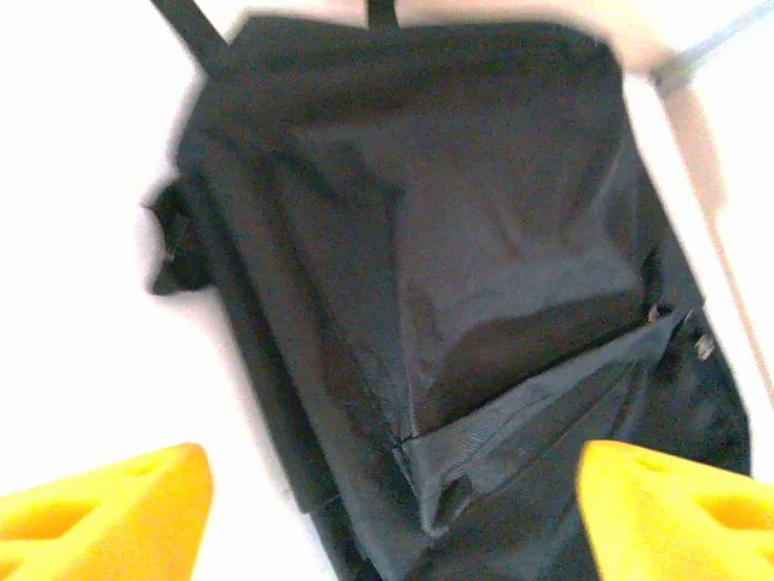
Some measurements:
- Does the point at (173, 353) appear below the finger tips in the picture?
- No.
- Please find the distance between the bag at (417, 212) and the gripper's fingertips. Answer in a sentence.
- I estimate 122 millimetres.
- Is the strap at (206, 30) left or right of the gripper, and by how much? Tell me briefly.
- Around 114 millimetres left.
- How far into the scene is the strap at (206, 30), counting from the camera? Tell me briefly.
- 287 millimetres or so.
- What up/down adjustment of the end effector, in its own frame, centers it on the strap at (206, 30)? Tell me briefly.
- A correction of 90 millimetres up.
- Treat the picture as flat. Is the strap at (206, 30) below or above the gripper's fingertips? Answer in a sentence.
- The strap at (206, 30) appears above the gripper's fingertips in the picture.
